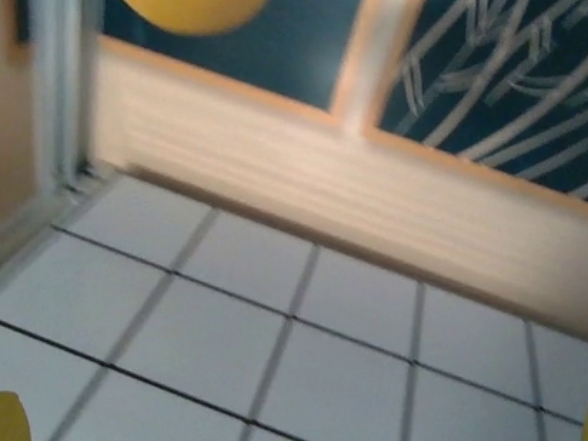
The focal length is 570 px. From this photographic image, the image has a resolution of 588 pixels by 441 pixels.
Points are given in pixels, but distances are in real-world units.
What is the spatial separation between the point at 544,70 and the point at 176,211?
1.065 feet

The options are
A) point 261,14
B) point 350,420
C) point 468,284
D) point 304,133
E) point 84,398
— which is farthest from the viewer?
point 468,284

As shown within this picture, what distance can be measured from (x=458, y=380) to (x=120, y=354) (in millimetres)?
249

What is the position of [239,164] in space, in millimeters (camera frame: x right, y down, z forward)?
(-51, -52, 527)

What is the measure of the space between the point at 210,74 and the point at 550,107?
0.920 feet

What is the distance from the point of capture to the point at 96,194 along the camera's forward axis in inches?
19.67

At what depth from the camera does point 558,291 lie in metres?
0.512

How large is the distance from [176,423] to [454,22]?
34.3 cm

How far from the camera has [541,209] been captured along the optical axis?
0.477 meters

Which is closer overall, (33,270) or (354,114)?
(33,270)

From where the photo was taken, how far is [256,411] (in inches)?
14.31

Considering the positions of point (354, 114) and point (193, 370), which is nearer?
point (193, 370)

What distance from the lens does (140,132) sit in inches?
21.07

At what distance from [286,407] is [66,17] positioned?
356mm

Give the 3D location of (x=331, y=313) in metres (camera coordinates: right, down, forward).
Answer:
(0.030, 0.074, 0.453)

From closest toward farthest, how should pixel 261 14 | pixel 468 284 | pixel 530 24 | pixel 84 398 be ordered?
pixel 84 398 → pixel 530 24 → pixel 261 14 → pixel 468 284

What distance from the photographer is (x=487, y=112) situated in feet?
1.479

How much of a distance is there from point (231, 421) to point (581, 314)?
1.138 ft

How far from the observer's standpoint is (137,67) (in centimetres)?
50.4

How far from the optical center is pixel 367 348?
43.1 cm

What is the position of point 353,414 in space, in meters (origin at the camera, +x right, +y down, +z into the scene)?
(0.040, 0.130, 0.379)

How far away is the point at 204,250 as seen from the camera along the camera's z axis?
0.476m

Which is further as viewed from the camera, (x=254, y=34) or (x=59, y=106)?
(x=59, y=106)
